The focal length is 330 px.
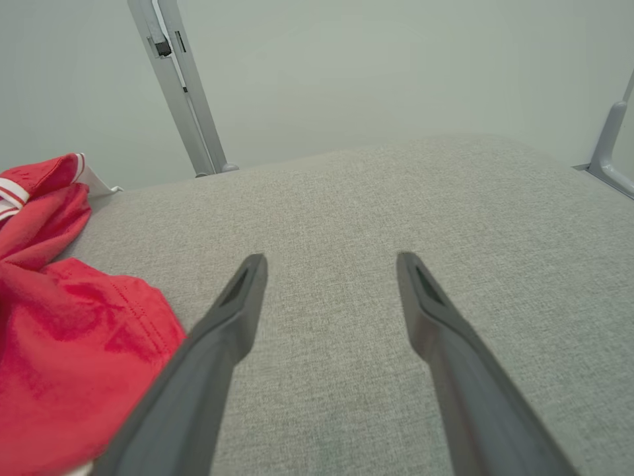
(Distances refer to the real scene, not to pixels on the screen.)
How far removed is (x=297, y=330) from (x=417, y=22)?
65.8 centimetres

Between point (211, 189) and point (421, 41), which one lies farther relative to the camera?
point (421, 41)

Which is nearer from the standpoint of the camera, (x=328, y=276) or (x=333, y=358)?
(x=333, y=358)

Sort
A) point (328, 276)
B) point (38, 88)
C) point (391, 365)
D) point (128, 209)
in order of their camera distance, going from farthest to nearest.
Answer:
point (38, 88) → point (128, 209) → point (328, 276) → point (391, 365)

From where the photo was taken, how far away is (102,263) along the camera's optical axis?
0.854ft

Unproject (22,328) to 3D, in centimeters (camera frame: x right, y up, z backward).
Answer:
(-18.4, -5.7, -19.7)

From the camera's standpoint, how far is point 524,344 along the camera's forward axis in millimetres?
167

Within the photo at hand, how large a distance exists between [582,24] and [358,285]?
32.64 inches

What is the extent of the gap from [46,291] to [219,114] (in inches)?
21.27

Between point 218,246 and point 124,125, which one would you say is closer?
point 218,246

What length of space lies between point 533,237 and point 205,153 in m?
0.641

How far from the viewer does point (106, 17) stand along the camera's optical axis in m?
0.532

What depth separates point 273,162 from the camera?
734mm

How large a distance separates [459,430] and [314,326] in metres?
0.133

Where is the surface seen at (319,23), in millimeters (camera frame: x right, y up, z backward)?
(5, 394, -589)

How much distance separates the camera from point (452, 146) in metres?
0.382

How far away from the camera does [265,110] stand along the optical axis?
2.187 ft

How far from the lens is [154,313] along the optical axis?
195 mm

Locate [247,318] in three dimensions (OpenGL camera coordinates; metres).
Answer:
(-0.018, -0.021, -0.086)

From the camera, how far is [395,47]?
0.629 metres

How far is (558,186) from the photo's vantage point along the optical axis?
0.289 m

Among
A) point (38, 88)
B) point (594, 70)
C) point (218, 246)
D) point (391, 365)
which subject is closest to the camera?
point (391, 365)

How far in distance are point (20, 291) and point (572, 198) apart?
41.7cm
